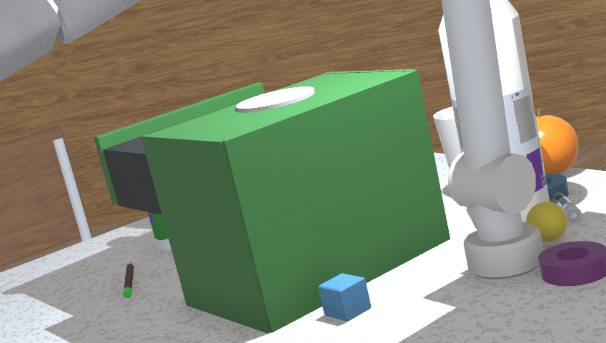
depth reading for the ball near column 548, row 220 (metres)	0.983
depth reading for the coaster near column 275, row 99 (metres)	1.029
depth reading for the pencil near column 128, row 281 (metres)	1.161
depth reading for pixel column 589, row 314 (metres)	0.824
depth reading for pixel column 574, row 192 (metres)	1.141
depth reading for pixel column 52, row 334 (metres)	1.070
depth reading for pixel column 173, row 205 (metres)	1.008
